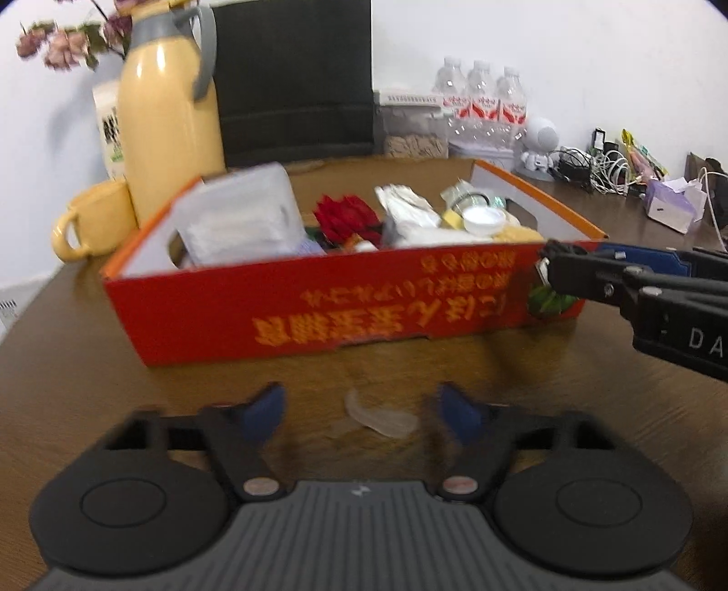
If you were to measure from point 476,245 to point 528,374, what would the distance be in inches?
3.44

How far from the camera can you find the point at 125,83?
0.271 m

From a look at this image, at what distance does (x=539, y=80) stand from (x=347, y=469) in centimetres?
78.7

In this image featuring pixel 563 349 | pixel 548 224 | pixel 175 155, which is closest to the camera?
pixel 563 349

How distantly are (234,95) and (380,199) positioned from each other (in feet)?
1.145

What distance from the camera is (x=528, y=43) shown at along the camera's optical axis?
489mm

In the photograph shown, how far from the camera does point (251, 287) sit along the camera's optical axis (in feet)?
0.553

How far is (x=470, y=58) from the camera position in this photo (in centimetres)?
51.3

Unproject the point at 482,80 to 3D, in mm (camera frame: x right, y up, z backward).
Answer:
(234, 433, -522)

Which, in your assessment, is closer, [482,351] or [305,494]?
[305,494]

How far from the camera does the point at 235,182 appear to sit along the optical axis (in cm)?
21.6

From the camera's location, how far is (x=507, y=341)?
21.4 cm

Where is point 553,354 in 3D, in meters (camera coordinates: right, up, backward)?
(0.130, -0.034, -0.203)

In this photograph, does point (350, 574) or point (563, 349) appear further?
point (563, 349)

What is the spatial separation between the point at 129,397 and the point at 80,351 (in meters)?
0.092

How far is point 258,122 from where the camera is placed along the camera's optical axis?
454 millimetres

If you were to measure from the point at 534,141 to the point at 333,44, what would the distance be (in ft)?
1.416

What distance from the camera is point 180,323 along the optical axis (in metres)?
0.175

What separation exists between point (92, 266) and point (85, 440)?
0.926 feet

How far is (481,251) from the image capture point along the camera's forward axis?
177mm

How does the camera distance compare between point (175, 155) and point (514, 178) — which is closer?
point (514, 178)

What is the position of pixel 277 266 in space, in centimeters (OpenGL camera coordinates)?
(-4.2, 1.9, -16.3)

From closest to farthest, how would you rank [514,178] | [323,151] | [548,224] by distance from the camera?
[548,224] < [514,178] < [323,151]
